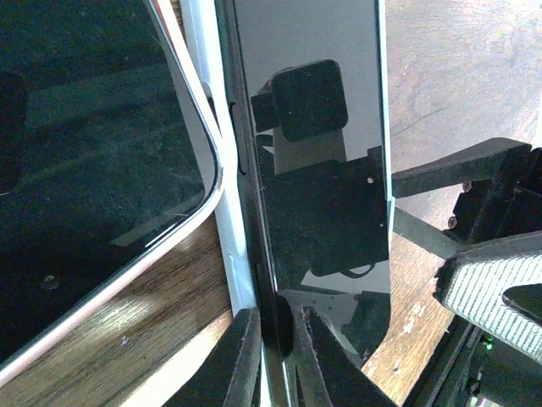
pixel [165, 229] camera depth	3.2 inches.
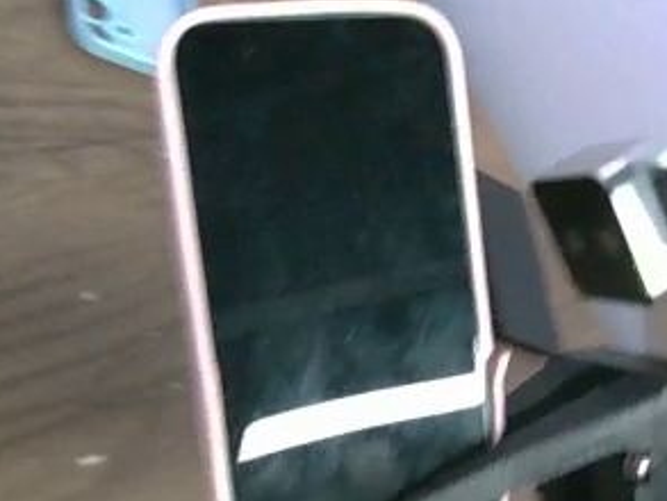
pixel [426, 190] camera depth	8.8 inches.
